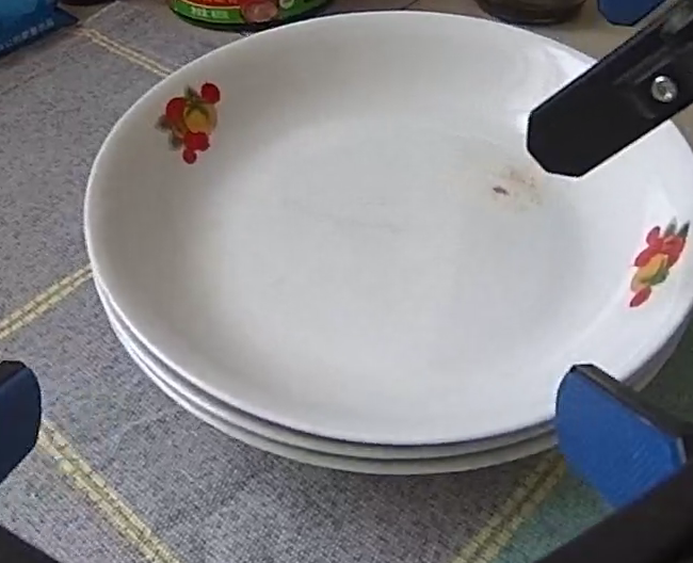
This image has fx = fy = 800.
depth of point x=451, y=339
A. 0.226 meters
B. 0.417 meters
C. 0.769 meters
A
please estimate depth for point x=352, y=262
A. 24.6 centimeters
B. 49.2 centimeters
A
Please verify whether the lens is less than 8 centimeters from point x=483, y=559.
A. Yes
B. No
B
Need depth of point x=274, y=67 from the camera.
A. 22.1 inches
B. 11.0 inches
B
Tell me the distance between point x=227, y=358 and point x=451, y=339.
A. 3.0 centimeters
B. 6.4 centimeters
B
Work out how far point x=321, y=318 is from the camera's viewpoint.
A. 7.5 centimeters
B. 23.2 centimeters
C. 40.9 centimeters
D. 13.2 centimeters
B
